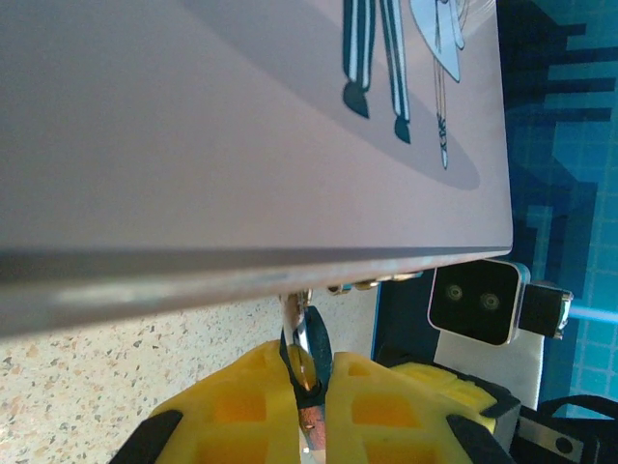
Question: I'd like the distance from the camera to pixel 520,225. Use cm. Round it.
Answer: 59 cm.

Question: Work out how far pixel 329,82 is from pixel 225,420. Use cm. Round it.
Answer: 6 cm.

Question: Depth ordering question: pixel 569,108 in front of pixel 251,323 relative to the camera? Return a boolean.
Answer: False

